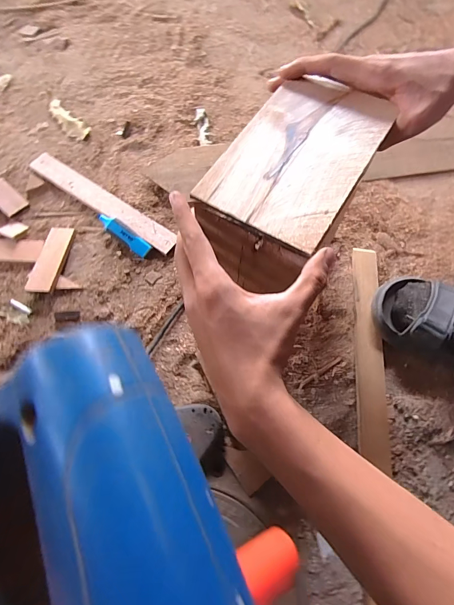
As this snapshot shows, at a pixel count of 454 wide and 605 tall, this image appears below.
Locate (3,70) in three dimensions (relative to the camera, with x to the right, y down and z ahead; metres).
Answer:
(-0.485, -0.504, 0.737)

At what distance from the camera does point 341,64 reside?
315mm

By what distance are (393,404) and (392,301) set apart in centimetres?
14.1

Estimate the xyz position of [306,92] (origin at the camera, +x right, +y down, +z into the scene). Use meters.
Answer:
(0.077, -0.205, 0.332)

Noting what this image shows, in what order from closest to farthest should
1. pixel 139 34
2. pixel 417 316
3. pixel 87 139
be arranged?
pixel 417 316 < pixel 87 139 < pixel 139 34

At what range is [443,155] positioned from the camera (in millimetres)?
618

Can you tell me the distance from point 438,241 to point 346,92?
13.30 inches

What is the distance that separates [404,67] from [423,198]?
1.099ft

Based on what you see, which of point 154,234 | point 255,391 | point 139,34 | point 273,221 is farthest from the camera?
point 139,34

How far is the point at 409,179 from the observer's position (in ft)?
1.97

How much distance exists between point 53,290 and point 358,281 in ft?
1.50

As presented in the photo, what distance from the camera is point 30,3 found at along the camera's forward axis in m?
0.85

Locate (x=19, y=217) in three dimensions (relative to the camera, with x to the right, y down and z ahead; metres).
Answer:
(-0.338, -0.138, 0.551)

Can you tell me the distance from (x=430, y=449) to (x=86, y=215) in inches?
23.96

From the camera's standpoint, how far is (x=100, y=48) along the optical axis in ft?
2.48

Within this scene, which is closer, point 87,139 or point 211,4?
point 87,139

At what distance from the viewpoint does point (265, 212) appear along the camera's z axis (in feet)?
0.91

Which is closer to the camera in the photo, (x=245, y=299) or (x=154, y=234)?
(x=245, y=299)

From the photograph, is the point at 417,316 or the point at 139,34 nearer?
the point at 417,316

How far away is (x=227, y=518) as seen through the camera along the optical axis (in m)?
0.36

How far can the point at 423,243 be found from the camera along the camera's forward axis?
0.55 meters

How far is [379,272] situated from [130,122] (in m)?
0.53

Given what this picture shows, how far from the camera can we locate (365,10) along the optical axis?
32.33 inches
